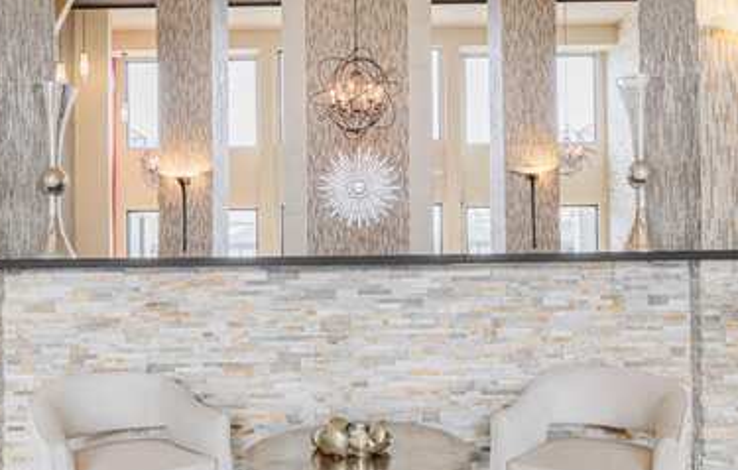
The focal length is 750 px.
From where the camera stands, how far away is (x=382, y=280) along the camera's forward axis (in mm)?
3484

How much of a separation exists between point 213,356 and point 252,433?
40 centimetres

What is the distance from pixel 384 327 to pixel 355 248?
359 cm

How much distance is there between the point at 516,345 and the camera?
3.47 meters

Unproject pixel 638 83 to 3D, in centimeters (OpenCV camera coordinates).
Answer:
(137, -77, 386)

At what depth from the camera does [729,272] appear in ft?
11.2

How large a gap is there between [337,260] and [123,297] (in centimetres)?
101

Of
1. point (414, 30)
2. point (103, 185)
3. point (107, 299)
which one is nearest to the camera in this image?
point (107, 299)

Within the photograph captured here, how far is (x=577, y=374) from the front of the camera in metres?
3.23

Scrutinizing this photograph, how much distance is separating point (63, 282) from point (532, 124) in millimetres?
5177

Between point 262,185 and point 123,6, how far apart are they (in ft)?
11.3

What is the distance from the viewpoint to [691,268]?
348 cm

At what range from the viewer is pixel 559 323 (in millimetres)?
3480

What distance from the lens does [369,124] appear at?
7.13 meters

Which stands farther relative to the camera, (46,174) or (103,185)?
(103,185)

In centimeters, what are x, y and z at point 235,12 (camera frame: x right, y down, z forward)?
(-208, -345, 1176)

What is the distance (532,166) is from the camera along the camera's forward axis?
292 inches

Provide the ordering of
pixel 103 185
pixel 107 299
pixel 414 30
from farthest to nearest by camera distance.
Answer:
1. pixel 103 185
2. pixel 414 30
3. pixel 107 299

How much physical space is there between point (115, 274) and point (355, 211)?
3.78 metres

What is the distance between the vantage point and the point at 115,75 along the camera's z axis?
1240cm

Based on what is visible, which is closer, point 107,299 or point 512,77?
point 107,299

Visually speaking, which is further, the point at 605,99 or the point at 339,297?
the point at 605,99

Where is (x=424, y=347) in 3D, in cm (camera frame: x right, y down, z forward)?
(25, 52, 347)
